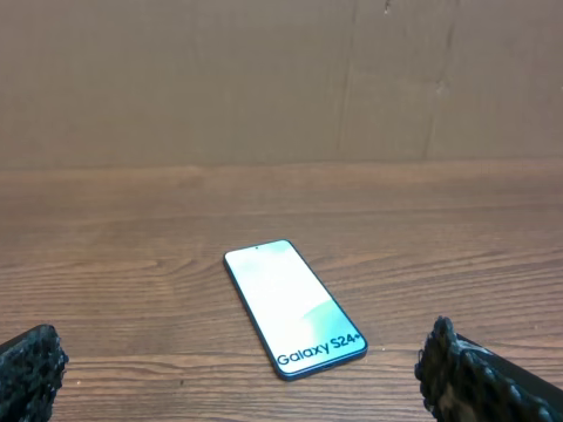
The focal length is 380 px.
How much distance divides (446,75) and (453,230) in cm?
26.7

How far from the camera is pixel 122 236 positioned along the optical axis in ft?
1.414

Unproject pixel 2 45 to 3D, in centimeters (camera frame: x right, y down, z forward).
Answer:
(-39.0, -23.3, 49.8)

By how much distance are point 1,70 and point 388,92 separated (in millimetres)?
572

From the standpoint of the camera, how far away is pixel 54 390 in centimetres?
8.8

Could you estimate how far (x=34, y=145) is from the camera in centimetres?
56.8

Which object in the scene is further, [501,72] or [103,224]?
[501,72]

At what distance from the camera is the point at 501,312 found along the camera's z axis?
1.148 feet

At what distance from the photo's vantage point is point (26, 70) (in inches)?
20.34

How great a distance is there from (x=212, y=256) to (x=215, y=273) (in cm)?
3.0

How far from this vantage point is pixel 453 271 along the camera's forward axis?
396 mm

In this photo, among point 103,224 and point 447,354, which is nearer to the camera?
point 447,354

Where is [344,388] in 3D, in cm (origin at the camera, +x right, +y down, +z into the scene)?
(4.4, 12.7, 27.6)

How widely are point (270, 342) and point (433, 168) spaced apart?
444 millimetres

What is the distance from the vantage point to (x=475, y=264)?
0.409 metres

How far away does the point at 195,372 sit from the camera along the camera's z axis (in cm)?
28.0

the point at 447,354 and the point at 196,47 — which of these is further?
the point at 196,47
